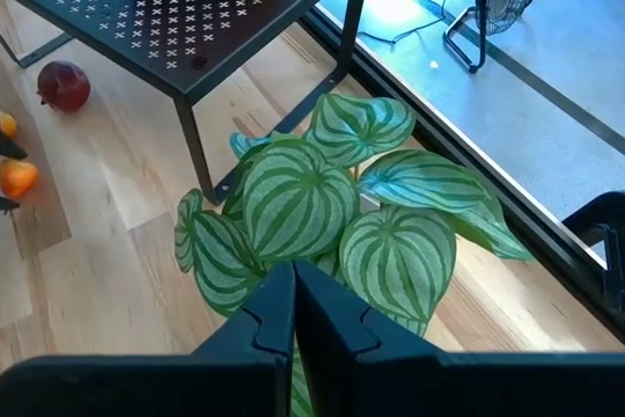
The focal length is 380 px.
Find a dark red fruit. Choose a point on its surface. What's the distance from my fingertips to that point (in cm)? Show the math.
Where the fingertips would meet: at (299, 273), depth ~ 10.9 cm
Dark red fruit: at (63, 79), depth ~ 37.2 cm
Ahead = object depth - fingertip depth = 37.2 - 10.9 = 26.3 cm
Right of the fingertips ~ -20.9 cm
Down from the fingertips ~ -14.7 cm
Total distance = sqrt(ahead**2 + right**2 + down**2) = sqrt(26.3**2 + (-20.9)**2 + (-14.7)**2) = 36.7 cm
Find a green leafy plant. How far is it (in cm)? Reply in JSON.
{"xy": [289, 219], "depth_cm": 18.2}
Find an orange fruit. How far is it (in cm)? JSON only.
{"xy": [16, 173], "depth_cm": 33.3}
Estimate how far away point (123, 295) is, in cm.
29.5
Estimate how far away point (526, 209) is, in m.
0.301
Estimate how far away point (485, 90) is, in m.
1.551
